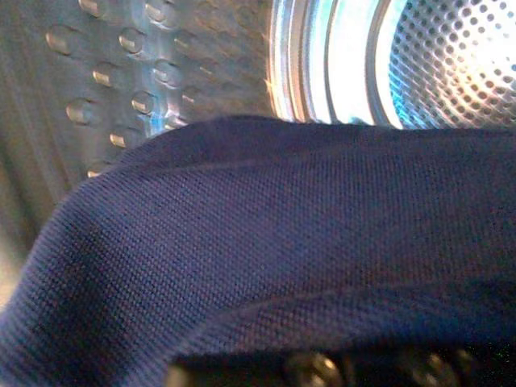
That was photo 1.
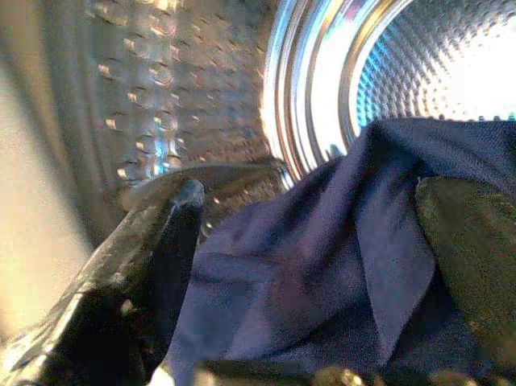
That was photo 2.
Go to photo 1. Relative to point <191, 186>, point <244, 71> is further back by 349 millimeters.
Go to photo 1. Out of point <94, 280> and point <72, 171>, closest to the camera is point <94, 280>.
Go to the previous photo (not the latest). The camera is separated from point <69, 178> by 248 millimeters.
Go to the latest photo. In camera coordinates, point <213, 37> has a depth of 448 millimeters.
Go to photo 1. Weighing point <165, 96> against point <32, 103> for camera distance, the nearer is point <32, 103>.
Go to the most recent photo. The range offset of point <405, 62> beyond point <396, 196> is 373 millimeters.
